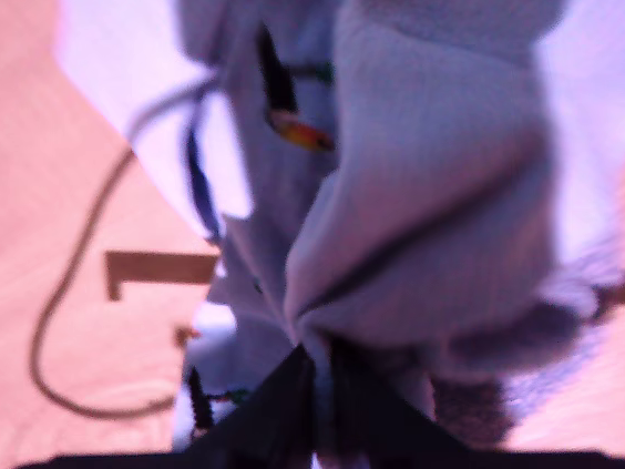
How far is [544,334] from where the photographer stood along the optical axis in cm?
16.4

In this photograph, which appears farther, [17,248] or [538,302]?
[17,248]

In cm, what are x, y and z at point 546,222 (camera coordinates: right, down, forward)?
(7.3, -0.4, 15.8)

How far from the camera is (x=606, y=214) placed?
0.546 feet

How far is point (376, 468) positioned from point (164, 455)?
35 mm

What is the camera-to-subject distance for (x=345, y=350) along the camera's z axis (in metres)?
0.122

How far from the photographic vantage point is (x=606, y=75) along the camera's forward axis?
6.28 inches

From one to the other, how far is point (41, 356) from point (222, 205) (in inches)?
4.12

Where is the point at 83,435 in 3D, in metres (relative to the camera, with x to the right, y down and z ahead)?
(-0.094, 0.083, 0.204)

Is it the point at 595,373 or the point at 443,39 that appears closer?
the point at 443,39

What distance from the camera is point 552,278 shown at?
0.532 ft

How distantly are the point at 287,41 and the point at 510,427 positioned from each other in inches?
6.03

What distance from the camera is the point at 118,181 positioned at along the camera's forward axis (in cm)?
19.2

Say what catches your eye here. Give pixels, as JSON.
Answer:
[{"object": "pale sock", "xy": [431, 194]}]

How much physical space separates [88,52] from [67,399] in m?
0.137

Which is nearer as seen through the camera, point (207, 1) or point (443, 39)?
point (443, 39)

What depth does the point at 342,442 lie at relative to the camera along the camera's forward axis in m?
0.108

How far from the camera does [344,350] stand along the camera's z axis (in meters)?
0.122
